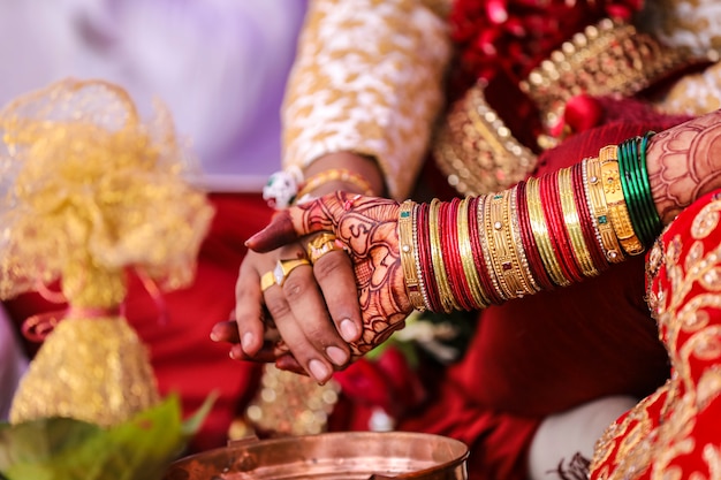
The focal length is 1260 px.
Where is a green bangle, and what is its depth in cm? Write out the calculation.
Pixel: (630, 190)
Edge pixels: (621, 143), (643, 244)
Size in pixels = √((643 - 621)² + (244 - 143)²) = 103 px
True size ≈ 5.6 cm
Distance from the camera = focal length · true size / size in pixels = 1260 · 5.6 / 103 = 68.5 cm
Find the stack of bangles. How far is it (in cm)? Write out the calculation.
Pixel: (530, 231)
Edge pixels: (403, 273), (650, 192)
Size in pixels = √((650 - 403)² + (273 - 192)²) = 260 px
True size ≈ 14.5 cm
Distance from the camera = focal length · true size / size in pixels = 1260 · 14.5 / 260 = 70.3 cm
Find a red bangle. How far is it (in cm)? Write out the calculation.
Pixel: (558, 227)
Edge pixels: (545, 175), (571, 280)
Size in pixels = √((571 - 545)² + (280 - 175)²) = 108 px
True size ≈ 6.0 cm
Distance from the camera = focal length · true size / size in pixels = 1260 · 6.0 / 108 = 70.0 cm
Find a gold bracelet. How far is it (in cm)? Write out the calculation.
Pixel: (439, 260)
Edge pixels: (431, 200), (448, 312)
Size in pixels = √((448 - 431)² + (312 - 200)²) = 113 px
True size ≈ 6.5 cm
Distance from the camera = focal length · true size / size in pixels = 1260 · 6.5 / 113 = 72.5 cm
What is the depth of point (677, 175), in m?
0.675
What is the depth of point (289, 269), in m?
0.780
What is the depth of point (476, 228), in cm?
71.4
